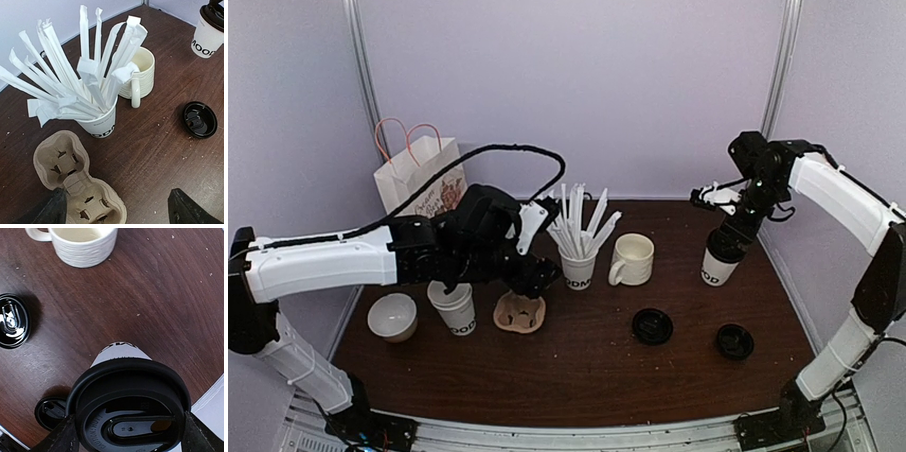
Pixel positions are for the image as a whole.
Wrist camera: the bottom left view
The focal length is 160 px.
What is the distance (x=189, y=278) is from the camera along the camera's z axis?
26.4 cm

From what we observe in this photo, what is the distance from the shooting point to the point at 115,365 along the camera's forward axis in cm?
9.0

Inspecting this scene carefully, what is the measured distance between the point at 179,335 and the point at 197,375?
10.6 centimetres

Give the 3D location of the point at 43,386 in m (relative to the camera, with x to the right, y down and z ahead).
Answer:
(-0.127, 0.085, 0.266)

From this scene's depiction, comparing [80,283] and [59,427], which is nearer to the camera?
[59,427]

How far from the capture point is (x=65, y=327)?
25.3 centimetres

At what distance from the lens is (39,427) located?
279mm

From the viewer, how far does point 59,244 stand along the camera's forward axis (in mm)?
165

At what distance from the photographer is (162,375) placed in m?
0.09

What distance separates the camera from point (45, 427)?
25.5cm

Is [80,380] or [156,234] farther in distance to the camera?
[156,234]

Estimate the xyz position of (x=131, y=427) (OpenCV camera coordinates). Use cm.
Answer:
(1.1, 5.5, 8.8)

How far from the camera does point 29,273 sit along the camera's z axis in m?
0.23

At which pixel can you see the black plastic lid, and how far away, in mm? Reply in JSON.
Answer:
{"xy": [130, 396], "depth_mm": 79}

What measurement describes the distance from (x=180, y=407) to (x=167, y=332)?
0.21 meters

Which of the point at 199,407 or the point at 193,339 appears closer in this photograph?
the point at 193,339

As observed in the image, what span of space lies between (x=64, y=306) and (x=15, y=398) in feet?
0.67

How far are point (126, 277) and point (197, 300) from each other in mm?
150
